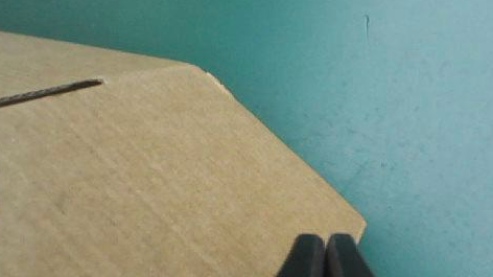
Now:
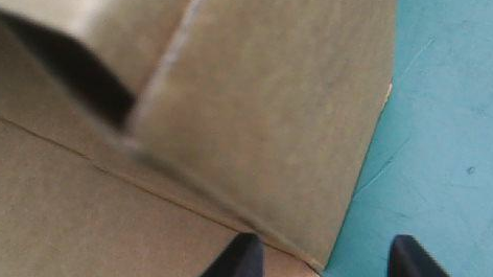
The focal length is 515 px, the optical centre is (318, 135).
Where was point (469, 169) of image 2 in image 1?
out of view
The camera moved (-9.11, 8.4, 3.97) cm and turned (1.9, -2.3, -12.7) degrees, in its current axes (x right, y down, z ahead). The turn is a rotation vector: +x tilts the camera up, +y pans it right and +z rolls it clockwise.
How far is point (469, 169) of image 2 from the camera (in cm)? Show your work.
Match in image 1: out of view, so can't triangulate
Depth ≈ 23.3 cm
